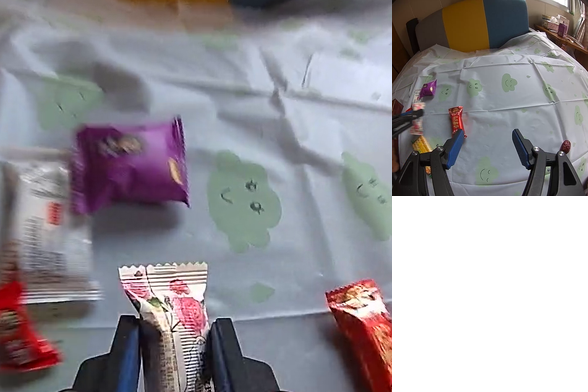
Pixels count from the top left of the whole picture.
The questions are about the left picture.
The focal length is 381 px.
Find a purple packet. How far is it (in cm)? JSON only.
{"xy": [129, 167], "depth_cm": 18.7}
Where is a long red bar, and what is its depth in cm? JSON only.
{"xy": [377, 349], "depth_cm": 16.5}
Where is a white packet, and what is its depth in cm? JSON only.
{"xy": [46, 234], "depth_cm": 17.7}
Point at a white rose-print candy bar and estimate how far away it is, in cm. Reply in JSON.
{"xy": [181, 384], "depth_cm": 10.4}
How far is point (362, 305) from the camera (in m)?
0.180
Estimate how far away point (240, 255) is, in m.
0.199
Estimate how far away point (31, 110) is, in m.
0.221
